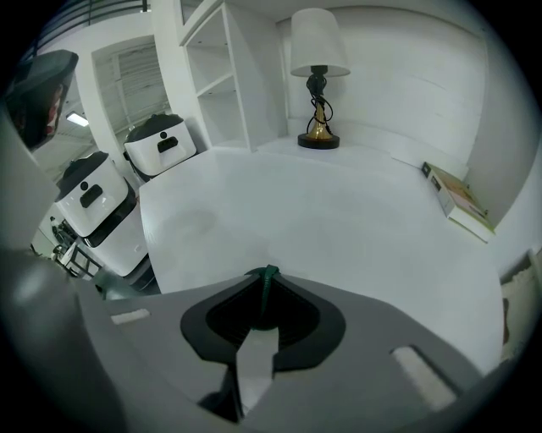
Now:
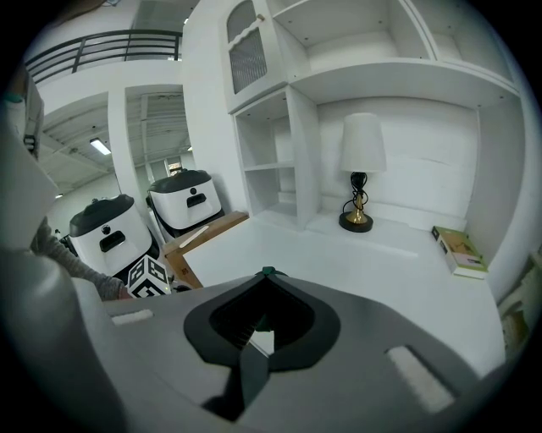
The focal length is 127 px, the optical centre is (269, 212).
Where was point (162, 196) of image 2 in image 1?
[134, 145]
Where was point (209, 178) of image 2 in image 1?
[181, 120]
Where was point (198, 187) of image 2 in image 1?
[168, 130]
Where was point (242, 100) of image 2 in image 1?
[189, 28]
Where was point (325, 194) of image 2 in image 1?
[290, 117]
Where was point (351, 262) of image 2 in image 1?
[291, 173]
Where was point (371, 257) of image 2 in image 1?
[322, 170]
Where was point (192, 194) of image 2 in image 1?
[162, 138]
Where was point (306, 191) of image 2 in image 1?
[256, 104]
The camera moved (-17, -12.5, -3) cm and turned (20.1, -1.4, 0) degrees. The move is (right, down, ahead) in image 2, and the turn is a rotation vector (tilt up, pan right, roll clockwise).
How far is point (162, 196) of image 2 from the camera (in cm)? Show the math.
Match in image 1: (134, 145)
Lens distortion: too large to triangulate
Depth ≈ 76.5 cm
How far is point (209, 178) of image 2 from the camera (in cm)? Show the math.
Match in image 1: (181, 120)
Lens distortion: too large to triangulate
Depth ≈ 104.9 cm
